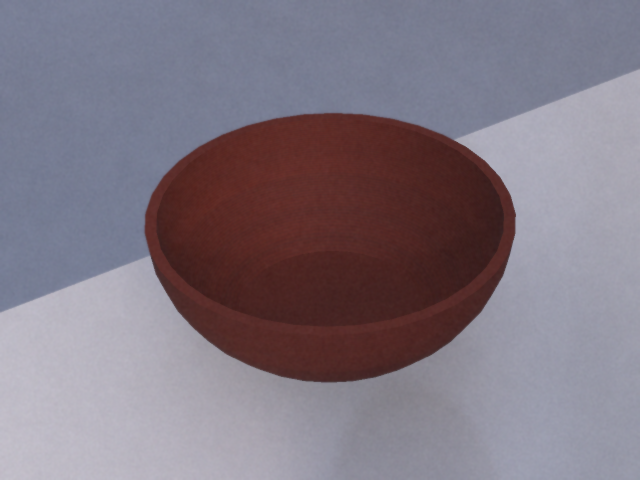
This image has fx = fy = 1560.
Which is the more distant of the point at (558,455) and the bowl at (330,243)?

The bowl at (330,243).

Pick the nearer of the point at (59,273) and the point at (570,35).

The point at (59,273).

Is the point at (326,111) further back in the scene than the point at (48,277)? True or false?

True.

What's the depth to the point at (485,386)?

Around 0.399 m.

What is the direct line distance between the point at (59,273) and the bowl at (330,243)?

Around 1.158 m.

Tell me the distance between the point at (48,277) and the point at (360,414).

Around 1.203 m.

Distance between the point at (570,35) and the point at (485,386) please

Around 1.574 m.

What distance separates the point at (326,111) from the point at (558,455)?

Around 1.431 m.

